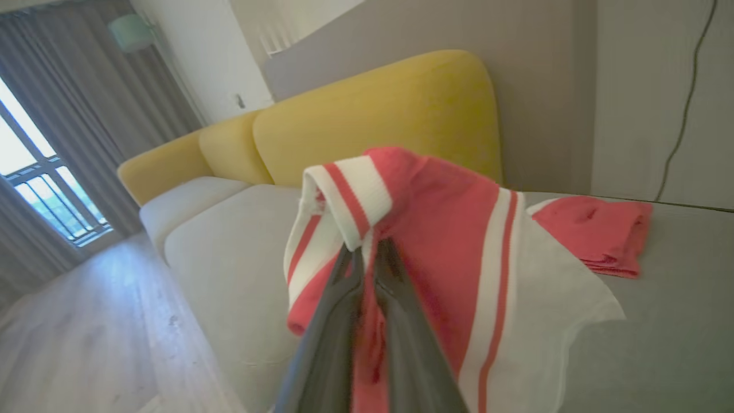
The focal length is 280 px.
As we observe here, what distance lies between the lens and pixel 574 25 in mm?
607

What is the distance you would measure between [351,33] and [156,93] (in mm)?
2853

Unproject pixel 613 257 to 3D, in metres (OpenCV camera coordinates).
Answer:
(0.320, 0.050, 0.352)

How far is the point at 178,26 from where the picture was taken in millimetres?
2093

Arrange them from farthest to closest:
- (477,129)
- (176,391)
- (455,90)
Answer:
(176,391), (477,129), (455,90)

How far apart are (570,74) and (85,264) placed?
12.228ft

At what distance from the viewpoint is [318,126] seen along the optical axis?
961 millimetres

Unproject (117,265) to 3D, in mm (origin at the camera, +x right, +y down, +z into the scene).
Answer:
(-1997, 377, 2176)

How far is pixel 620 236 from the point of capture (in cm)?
36.9

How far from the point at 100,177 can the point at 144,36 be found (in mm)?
1393

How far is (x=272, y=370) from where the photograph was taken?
1.602 feet

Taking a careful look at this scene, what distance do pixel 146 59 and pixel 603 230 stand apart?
3.841 meters

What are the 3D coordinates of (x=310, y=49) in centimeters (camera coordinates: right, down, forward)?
(-25.3, -76.1, 124.3)

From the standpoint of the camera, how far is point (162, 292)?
1555 mm

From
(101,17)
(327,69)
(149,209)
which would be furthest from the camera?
(101,17)

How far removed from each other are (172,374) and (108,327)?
0.784 meters

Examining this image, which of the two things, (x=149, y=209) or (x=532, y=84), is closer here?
(x=532, y=84)

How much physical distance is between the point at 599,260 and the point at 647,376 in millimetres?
150

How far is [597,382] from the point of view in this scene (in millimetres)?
263

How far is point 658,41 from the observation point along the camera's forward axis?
665 mm

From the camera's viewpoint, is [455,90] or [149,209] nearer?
[455,90]

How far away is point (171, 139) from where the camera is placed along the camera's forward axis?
9.735 ft

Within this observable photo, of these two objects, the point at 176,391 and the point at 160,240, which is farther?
the point at 160,240
